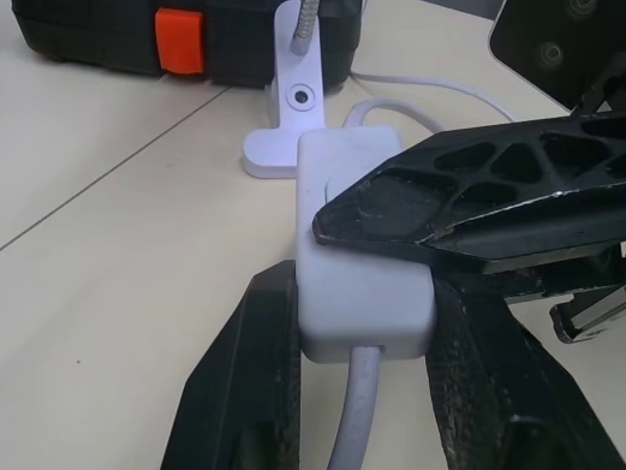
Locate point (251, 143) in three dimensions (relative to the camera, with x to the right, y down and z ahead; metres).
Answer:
(-0.037, -0.055, 0.287)

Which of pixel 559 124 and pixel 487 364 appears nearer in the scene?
pixel 487 364

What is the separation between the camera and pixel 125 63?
1.111 feet

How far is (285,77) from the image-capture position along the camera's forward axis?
29.9cm

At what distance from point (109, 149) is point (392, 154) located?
242mm

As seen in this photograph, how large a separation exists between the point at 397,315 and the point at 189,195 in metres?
0.213

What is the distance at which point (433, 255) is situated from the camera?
81mm

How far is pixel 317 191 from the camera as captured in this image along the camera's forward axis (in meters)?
0.090

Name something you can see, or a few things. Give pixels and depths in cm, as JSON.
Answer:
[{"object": "switch", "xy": [363, 302], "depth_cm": 7.9}]

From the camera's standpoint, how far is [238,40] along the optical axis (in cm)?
32.5

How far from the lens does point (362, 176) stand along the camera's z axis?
0.090 meters

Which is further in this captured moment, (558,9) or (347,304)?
(558,9)

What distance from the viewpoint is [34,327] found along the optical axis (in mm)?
200

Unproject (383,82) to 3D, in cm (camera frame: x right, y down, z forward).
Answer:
(5.9, -12.7, 39.2)

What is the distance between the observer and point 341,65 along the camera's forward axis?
1.162 ft

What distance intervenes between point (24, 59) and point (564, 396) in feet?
1.333

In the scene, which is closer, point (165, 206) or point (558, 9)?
point (558, 9)

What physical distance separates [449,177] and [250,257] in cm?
16.6
